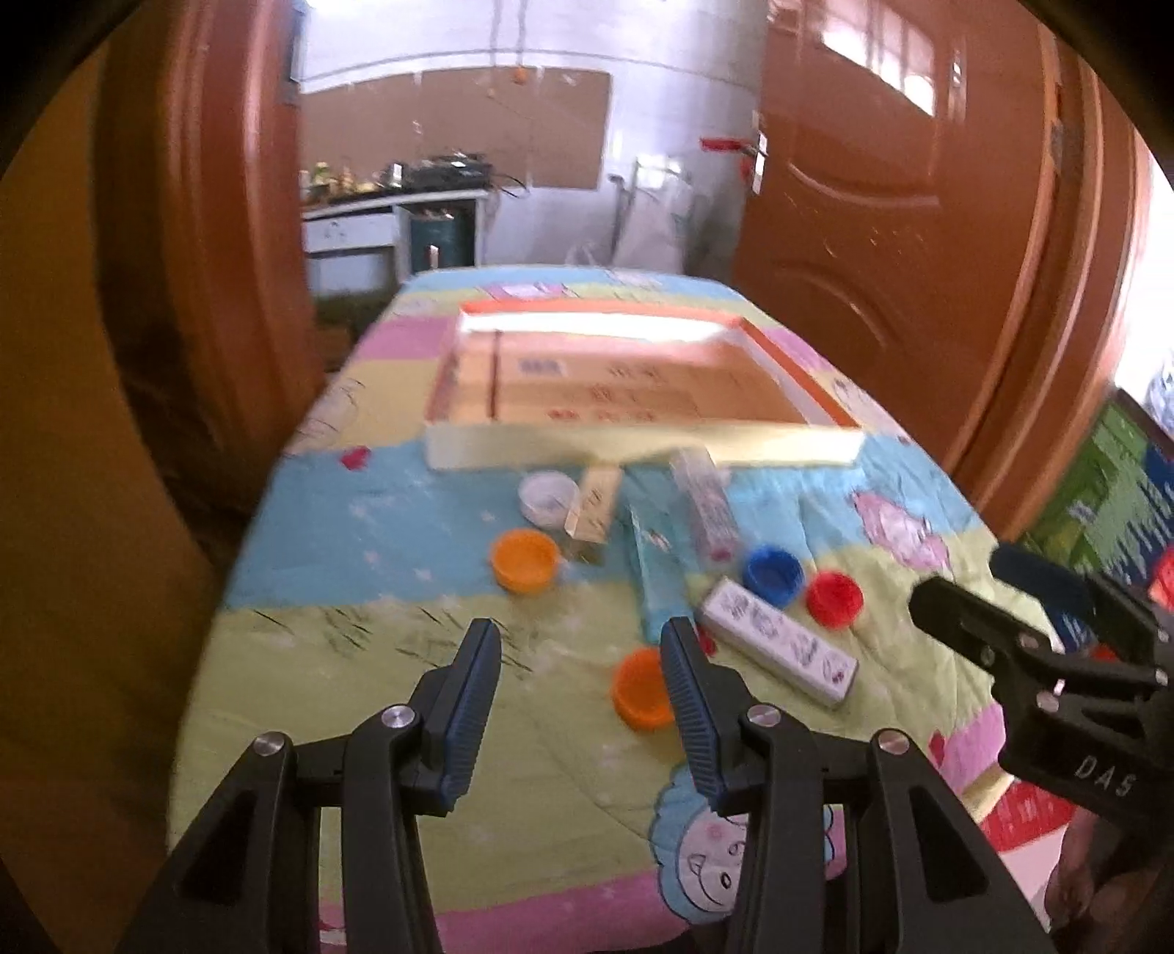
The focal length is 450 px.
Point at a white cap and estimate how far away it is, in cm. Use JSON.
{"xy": [548, 492], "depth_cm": 23.2}
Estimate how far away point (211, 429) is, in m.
0.183
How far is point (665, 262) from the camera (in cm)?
140.2
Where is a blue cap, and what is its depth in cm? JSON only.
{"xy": [772, 574], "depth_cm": 21.1}
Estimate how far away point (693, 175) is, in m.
1.729
